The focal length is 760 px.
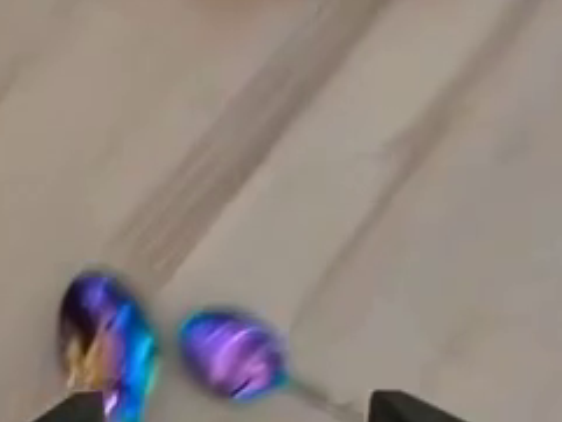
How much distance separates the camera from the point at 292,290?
28.6 centimetres

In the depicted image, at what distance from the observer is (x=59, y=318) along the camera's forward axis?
265 millimetres

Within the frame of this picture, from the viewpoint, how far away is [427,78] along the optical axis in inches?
12.48

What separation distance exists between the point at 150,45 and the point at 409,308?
142mm

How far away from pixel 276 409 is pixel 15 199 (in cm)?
12.5

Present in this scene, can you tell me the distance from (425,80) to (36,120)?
0.503 feet

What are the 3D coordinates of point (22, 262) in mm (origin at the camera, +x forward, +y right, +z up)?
(270, -96, -19)

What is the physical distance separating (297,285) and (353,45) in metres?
0.099

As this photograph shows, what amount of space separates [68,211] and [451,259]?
0.480 ft

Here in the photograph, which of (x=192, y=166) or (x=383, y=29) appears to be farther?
(x=383, y=29)

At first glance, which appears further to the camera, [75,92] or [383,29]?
[383,29]

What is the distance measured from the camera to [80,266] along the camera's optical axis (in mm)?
273

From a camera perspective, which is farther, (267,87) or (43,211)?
(267,87)

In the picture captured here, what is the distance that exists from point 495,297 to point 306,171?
8.6 cm

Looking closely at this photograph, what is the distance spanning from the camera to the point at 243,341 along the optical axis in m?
0.266

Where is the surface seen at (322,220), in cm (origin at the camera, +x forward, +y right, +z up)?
(29.5, 1.5, -0.4)

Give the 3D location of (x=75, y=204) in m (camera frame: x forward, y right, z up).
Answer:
(0.279, -0.078, 0.003)

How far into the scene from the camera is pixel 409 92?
314mm

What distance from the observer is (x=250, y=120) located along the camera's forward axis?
30.0 centimetres

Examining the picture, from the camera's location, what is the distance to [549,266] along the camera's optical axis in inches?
12.07

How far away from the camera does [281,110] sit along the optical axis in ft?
0.994
